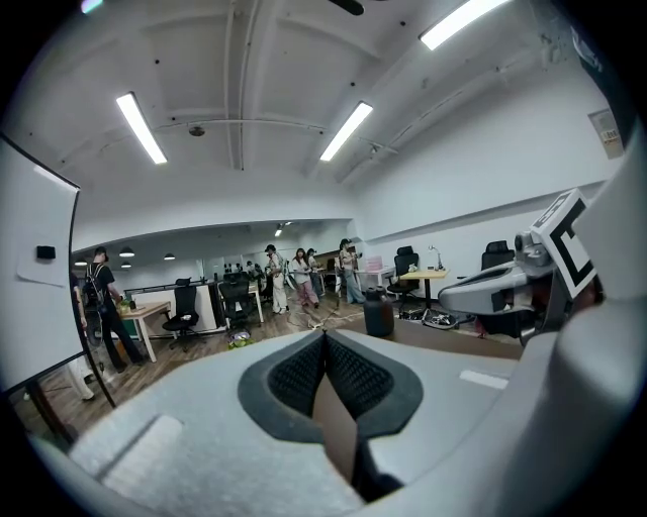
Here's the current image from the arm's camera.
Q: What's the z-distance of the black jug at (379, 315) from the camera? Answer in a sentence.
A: From the lens, the black jug at (379, 315) is about 0.61 meters away.
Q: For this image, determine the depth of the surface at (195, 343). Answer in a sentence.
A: From where the picture was taken, the surface at (195, 343) is about 1.97 meters away.
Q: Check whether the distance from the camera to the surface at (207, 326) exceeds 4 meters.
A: no
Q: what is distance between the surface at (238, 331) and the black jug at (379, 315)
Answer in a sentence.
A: The direct distance between the surface at (238, 331) and the black jug at (379, 315) works out to 2.94 meters.
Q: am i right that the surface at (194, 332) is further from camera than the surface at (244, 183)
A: no
